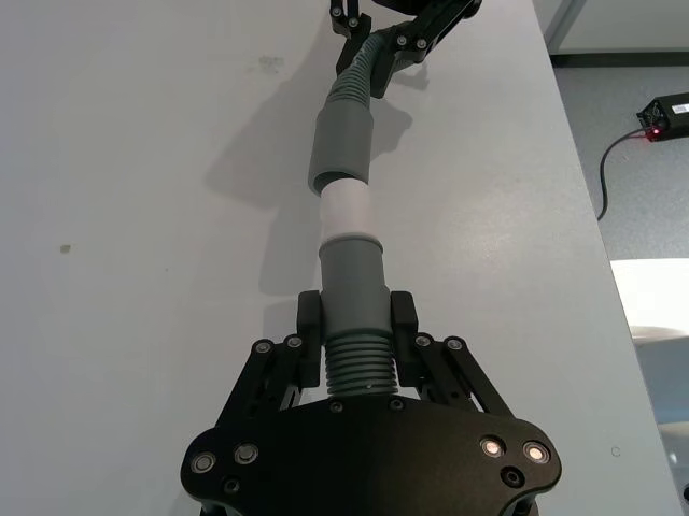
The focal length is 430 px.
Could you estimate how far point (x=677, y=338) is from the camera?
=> 56.2 centimetres.
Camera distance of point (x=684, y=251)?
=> I'd say 86.5 centimetres.
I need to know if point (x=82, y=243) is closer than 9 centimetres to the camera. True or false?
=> False
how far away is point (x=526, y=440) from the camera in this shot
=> Roughly 9.8 centimetres from the viewpoint.
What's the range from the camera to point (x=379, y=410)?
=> The camera is 10.5 centimetres from point (x=379, y=410).
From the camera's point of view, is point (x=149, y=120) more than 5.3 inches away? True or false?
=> True
